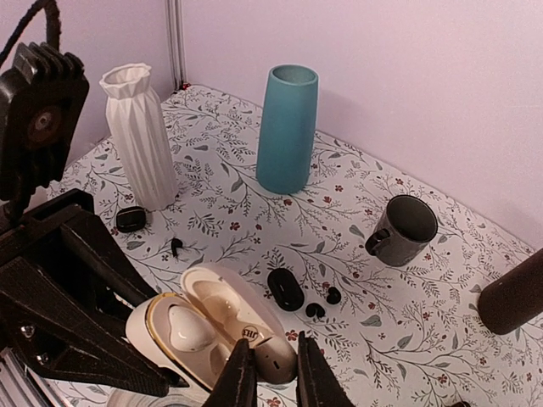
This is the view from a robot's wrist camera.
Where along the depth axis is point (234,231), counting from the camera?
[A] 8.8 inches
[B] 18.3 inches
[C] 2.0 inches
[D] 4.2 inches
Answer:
[B]
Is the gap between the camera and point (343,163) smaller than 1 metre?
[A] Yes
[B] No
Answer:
[A]
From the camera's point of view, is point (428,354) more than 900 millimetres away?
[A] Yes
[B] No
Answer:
[B]
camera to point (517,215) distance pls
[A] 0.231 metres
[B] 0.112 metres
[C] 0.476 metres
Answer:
[C]
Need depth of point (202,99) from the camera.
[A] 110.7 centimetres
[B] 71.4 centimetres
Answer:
[B]
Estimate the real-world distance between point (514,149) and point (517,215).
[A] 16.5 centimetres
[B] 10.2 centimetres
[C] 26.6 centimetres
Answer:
[A]
